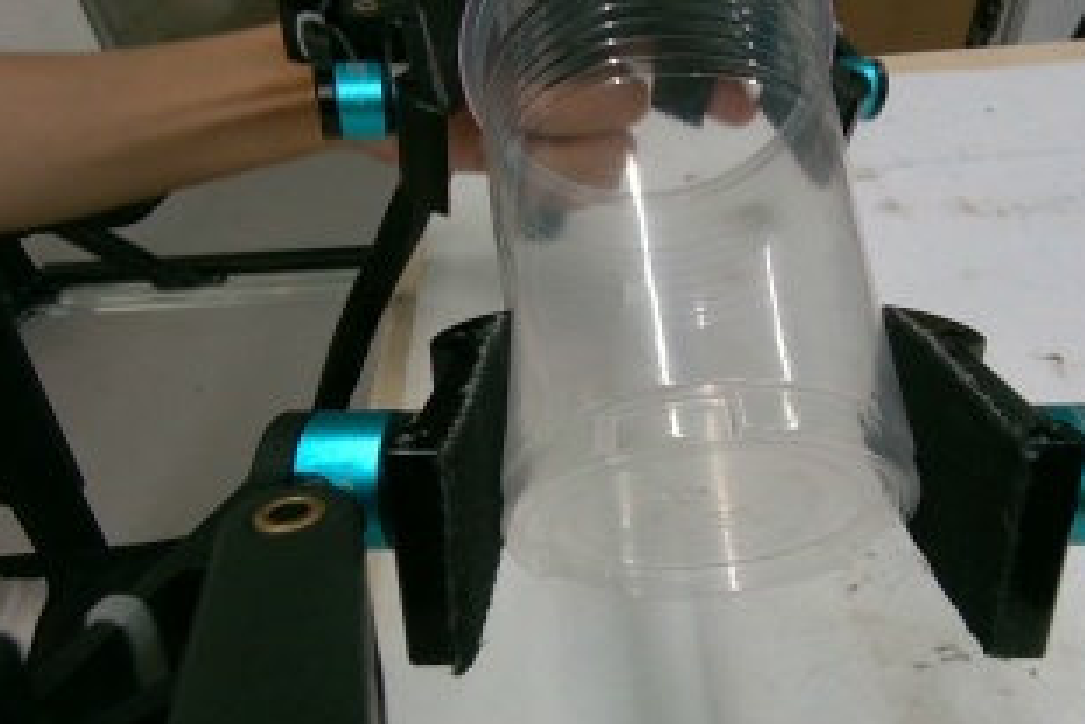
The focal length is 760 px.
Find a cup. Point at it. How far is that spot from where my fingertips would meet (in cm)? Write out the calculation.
Where the fingertips would meet: pixel (679, 379), depth ≈ 11.2 cm
Cup: pixel (663, 43), depth ≈ 9.5 cm
Ahead = object depth - fingertip depth = 9.5 - 11.2 = -1.7 cm
Right of the fingertips ≈ -0.3 cm
Down from the fingertips ≈ -4.3 cm
Total distance = √(ahead² + right² + down²) = √((-1.7)² + (-0.3)² + (-4.3)²) = 4.6 cm
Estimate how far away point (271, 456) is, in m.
0.077
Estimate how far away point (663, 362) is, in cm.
8.1
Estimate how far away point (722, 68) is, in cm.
9.5
